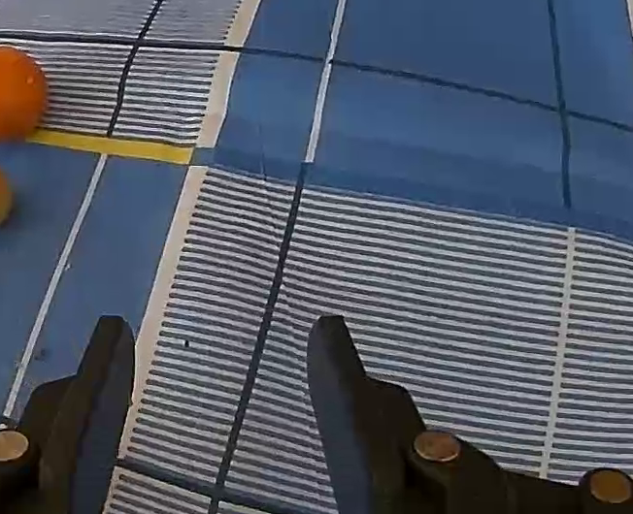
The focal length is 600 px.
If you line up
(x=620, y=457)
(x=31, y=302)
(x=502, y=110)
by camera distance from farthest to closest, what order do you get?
1. (x=502, y=110)
2. (x=31, y=302)
3. (x=620, y=457)

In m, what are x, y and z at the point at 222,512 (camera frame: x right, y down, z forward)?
(-0.025, 0.077, 0.165)

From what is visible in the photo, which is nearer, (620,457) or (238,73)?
(620,457)

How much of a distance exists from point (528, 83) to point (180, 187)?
140 millimetres

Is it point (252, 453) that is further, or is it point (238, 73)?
point (238, 73)

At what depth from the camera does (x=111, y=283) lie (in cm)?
19.4

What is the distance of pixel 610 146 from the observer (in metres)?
0.21

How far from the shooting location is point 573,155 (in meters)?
0.21

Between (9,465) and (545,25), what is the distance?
0.806 feet

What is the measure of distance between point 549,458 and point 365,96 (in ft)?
0.47

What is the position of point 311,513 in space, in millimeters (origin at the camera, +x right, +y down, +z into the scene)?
(1, 76, 165)

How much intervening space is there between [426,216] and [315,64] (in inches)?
2.94

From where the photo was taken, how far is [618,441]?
168mm

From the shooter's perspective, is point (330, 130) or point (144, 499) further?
point (330, 130)

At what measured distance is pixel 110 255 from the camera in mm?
198

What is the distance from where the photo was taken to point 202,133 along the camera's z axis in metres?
0.21

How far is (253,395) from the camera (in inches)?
7.05

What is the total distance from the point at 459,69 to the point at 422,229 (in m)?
0.07

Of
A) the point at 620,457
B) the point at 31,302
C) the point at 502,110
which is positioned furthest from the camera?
the point at 502,110

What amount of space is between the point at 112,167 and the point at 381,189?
9.9cm

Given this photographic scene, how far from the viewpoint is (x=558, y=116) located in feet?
0.70

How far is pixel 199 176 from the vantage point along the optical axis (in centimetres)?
20.7

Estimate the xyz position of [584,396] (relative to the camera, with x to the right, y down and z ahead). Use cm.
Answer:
(8.7, 4.6, 17.5)
